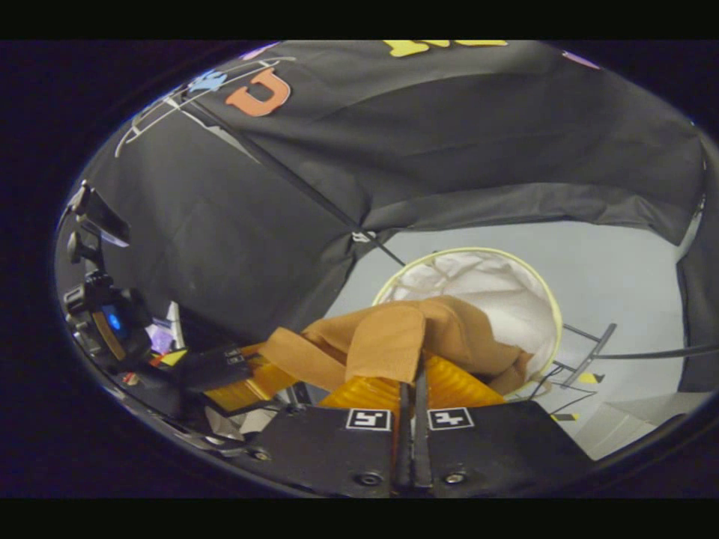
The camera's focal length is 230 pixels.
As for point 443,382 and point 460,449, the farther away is point 443,382.
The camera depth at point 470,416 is 0.057m.
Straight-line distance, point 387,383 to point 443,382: 0.030m.
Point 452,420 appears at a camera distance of 0.057m.
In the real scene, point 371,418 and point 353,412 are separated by 0.008m, point to point.
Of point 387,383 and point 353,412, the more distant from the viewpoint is point 387,383.
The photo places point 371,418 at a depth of 0.066m.
